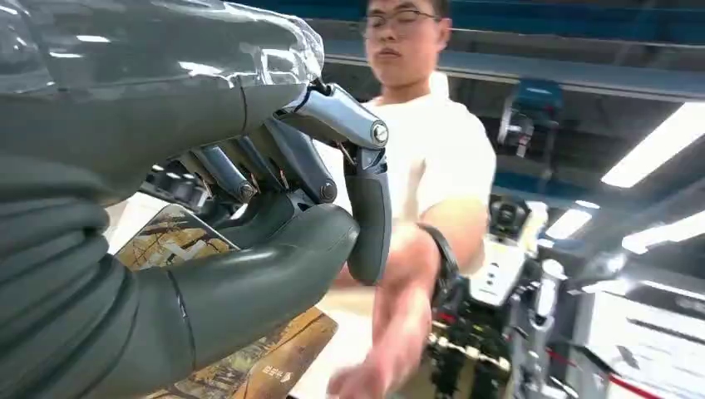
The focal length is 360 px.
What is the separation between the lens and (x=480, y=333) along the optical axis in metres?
1.83

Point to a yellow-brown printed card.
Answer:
(170, 240)

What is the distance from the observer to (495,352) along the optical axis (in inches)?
70.71

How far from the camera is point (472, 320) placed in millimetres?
1866
